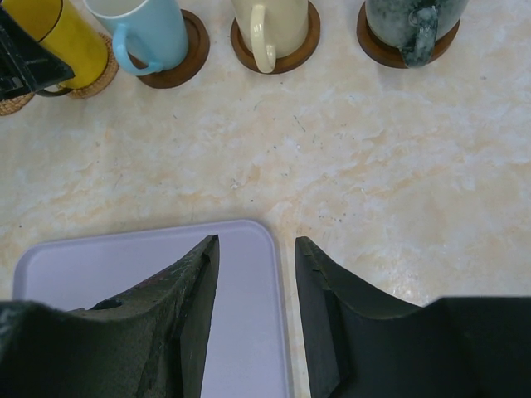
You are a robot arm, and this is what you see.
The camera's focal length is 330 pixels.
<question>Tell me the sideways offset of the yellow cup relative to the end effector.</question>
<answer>8.6 inches to the left</answer>
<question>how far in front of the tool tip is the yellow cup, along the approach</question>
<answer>11.2 inches</answer>
